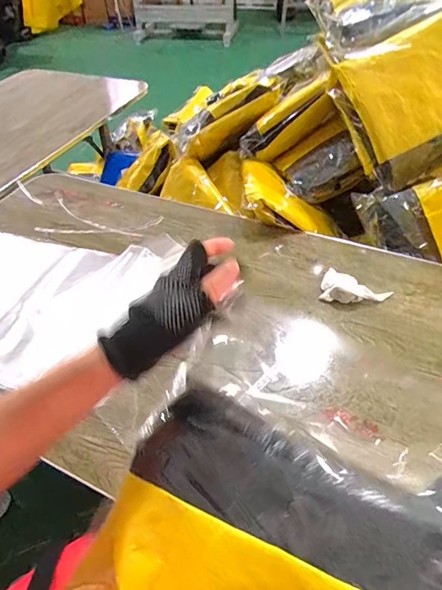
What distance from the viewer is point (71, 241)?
821 millimetres

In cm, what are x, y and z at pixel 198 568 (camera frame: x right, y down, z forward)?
(-1.5, 17.8, 24.6)

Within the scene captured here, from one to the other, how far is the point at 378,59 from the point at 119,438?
0.808m

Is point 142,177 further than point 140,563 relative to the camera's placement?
Yes

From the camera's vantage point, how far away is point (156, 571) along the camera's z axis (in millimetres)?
255

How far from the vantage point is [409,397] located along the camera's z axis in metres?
0.548

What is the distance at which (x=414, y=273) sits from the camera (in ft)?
2.382

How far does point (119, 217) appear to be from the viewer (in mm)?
888

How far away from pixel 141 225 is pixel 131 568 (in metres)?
0.682

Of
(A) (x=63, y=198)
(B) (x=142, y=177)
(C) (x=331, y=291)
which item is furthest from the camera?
(B) (x=142, y=177)

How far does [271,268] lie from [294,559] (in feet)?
1.816

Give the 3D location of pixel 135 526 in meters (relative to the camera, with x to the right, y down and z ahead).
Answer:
(-0.063, 0.170, 0.277)

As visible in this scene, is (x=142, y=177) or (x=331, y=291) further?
(x=142, y=177)

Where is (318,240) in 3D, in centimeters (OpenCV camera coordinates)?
(19.1, -10.6, 80.3)

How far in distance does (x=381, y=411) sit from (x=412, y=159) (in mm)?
513

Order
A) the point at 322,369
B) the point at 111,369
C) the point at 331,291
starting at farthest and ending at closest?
1. the point at 331,291
2. the point at 322,369
3. the point at 111,369

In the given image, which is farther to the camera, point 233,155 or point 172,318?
point 233,155

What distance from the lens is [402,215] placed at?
780mm

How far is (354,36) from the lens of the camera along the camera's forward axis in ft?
2.716

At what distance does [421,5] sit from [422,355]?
679 millimetres

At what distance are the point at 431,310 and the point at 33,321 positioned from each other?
65.6 cm

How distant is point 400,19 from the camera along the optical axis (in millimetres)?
816

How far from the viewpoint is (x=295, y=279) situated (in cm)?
71.5
